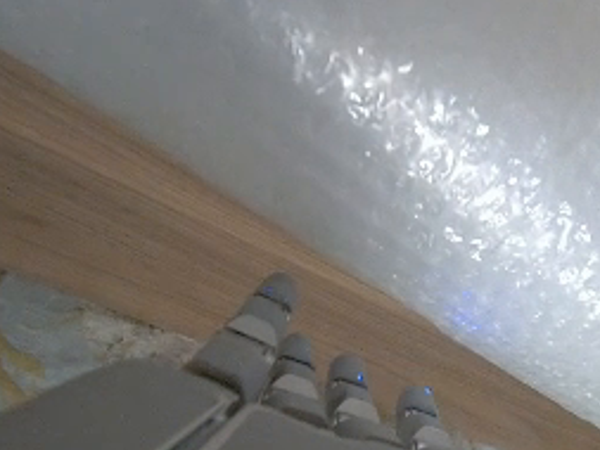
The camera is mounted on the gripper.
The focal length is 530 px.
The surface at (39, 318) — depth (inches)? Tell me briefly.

Measured from the camera, the surface at (39, 318) is 18.8 inches away.

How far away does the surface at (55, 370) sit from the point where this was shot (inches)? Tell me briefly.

The camera sees the surface at (55, 370) at a depth of 17.8 inches.

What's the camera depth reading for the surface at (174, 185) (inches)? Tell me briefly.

Seen from the camera, the surface at (174, 185) lies at a depth of 14.3 inches.

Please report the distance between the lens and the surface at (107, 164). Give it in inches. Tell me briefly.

The surface at (107, 164) is at a depth of 14.5 inches.

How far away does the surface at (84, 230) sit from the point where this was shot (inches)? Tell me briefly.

Seen from the camera, the surface at (84, 230) lies at a depth of 16.7 inches.

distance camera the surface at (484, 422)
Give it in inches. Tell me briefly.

The surface at (484, 422) has a depth from the camera of 20.0 inches.

